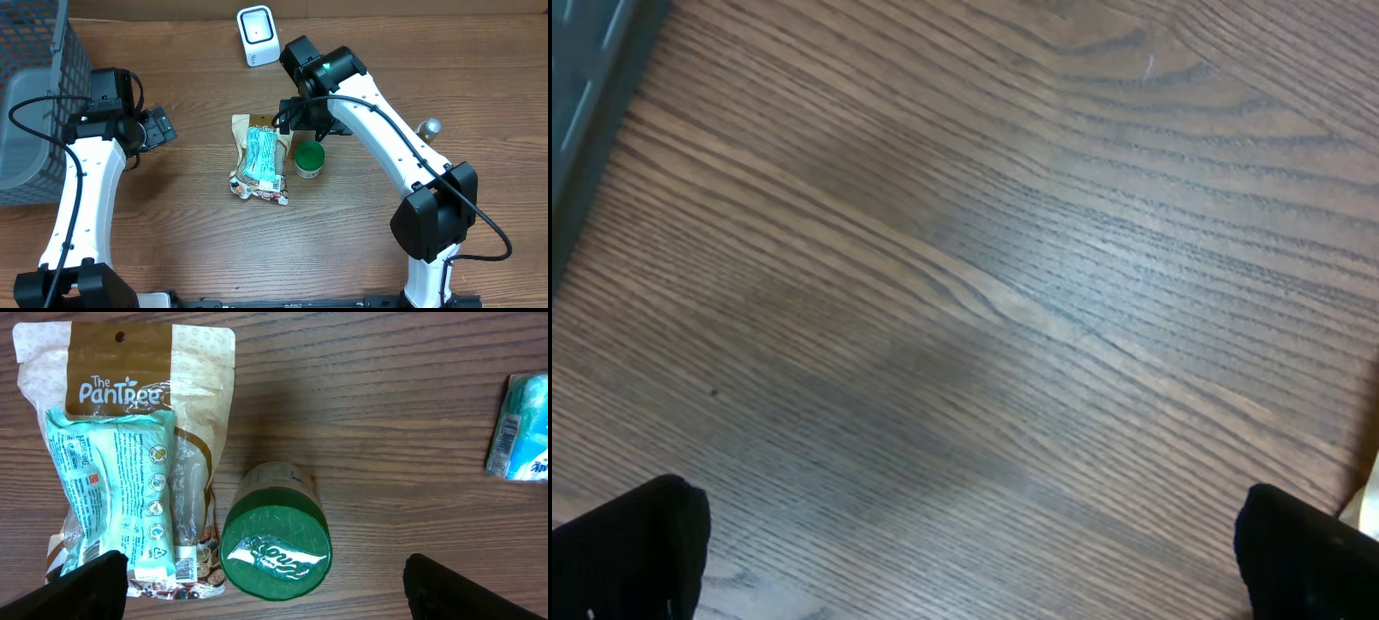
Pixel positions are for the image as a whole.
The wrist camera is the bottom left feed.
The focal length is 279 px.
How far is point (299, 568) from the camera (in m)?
0.156
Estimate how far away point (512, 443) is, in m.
0.198
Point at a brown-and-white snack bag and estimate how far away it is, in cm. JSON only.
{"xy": [203, 381], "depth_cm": 20.1}
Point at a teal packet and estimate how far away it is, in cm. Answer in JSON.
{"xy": [115, 487], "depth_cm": 18.6}
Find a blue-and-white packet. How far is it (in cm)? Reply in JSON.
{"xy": [522, 432], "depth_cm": 19.2}
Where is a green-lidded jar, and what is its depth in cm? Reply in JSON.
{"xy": [276, 543], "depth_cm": 15.3}
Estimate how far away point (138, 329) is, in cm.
19.6
